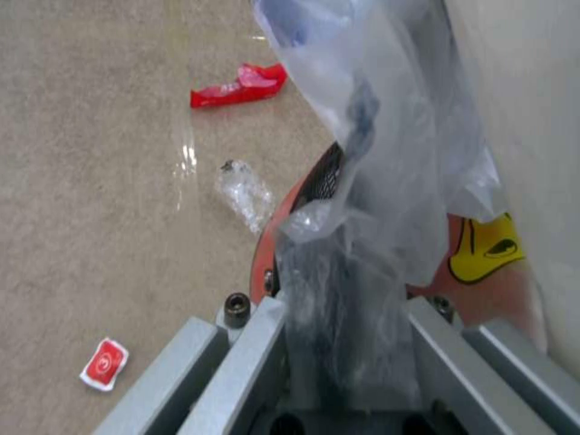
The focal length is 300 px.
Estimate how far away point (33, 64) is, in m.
0.556
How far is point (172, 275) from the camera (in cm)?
48.2
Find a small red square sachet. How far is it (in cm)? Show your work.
Pixel: (104, 364)
Opposite edges: (92, 357), (118, 373)
Size in pixels = √((118 - 92)² + (373 - 357)²) = 31 px
Real size ≈ 4.1 cm
Distance from the camera = focal length · real size / size in pixels = 300 · 4.1 / 31 = 39.7 cm
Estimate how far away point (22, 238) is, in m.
0.445
